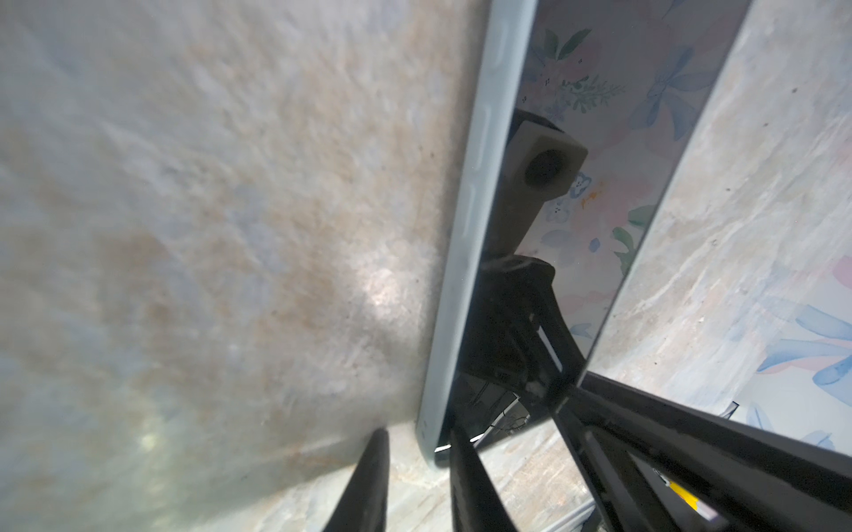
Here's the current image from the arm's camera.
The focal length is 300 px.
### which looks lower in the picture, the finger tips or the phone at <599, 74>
The finger tips

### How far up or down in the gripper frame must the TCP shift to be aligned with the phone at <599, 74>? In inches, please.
up 3.8

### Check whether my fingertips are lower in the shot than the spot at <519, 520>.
No

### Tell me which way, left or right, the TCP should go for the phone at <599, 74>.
right

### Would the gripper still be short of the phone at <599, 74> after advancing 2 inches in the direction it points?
No

